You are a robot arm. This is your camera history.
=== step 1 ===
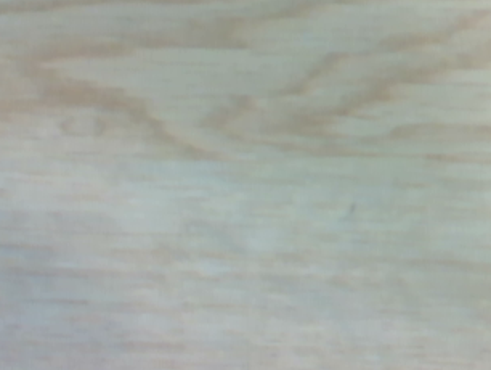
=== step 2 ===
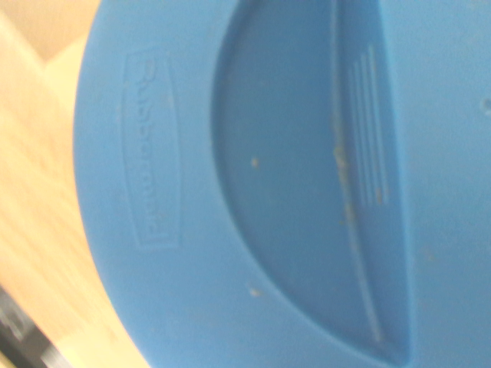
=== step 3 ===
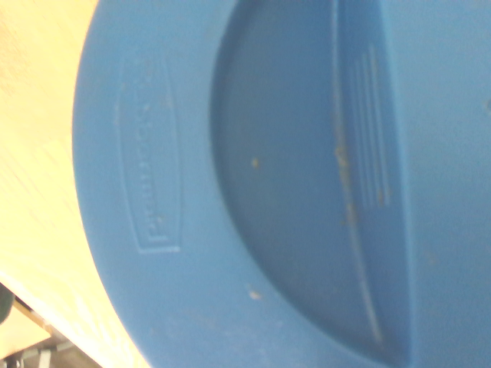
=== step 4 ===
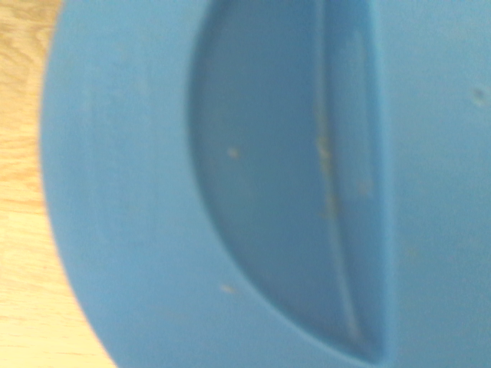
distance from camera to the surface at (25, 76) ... 0.315 metres.
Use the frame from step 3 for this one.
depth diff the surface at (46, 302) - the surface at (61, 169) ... 0.099 metres.
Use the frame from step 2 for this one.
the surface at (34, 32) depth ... 0.365 metres.
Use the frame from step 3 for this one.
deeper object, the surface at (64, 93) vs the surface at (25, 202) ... The surface at (25, 202).
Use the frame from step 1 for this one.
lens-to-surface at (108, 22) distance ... 0.205 metres.
